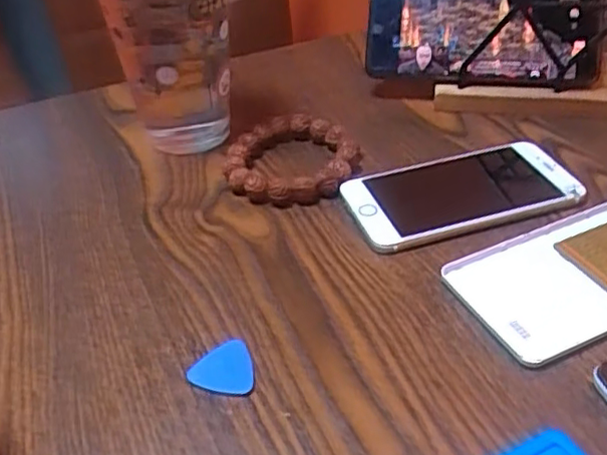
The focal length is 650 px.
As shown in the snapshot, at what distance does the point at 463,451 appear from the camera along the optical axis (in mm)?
262

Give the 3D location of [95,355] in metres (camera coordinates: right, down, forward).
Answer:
(-0.099, 0.061, 0.310)

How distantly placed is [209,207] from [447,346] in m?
0.169

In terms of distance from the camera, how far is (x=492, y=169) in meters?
0.499

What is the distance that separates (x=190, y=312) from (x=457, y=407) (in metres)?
0.137

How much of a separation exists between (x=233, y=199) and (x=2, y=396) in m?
0.169

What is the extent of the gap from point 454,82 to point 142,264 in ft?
0.853

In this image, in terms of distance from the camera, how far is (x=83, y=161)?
44.5 cm

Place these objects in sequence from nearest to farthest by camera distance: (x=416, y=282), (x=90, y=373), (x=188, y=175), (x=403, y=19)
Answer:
(x=90, y=373) → (x=416, y=282) → (x=188, y=175) → (x=403, y=19)

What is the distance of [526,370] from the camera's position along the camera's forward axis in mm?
290

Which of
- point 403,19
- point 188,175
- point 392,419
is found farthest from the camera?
point 403,19

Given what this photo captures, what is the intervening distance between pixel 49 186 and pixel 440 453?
0.299m

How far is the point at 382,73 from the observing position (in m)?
0.479

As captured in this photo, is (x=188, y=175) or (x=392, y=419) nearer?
(x=392, y=419)

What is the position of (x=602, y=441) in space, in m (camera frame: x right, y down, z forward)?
(0.121, 0.087, 0.262)

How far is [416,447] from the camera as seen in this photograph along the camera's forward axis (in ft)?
0.865

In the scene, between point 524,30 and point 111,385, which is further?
point 524,30

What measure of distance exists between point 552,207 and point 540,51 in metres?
0.142

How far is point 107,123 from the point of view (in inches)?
18.99

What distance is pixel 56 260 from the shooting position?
364 millimetres

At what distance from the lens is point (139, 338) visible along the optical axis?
315 millimetres

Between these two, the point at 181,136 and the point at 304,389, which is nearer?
the point at 304,389

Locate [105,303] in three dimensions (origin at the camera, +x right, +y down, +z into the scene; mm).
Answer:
(-102, 39, 334)
